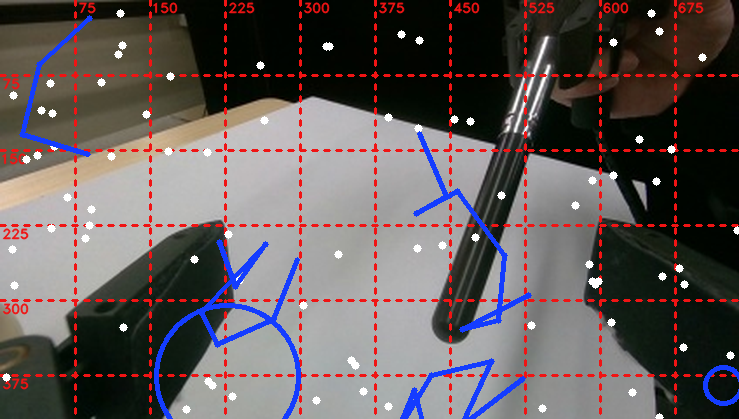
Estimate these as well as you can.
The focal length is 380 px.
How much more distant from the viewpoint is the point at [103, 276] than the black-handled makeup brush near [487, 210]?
14.6 cm.

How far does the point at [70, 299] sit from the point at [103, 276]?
2.4 cm.

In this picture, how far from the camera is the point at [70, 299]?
25.2 cm.

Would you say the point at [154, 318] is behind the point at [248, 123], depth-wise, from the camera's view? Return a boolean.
False

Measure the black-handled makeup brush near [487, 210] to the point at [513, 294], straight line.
18.5 cm.

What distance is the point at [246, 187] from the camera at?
38.8 cm.

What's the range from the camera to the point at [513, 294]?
28.4 cm.

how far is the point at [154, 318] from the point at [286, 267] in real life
23.1 cm.

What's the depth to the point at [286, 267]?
29.2 cm.

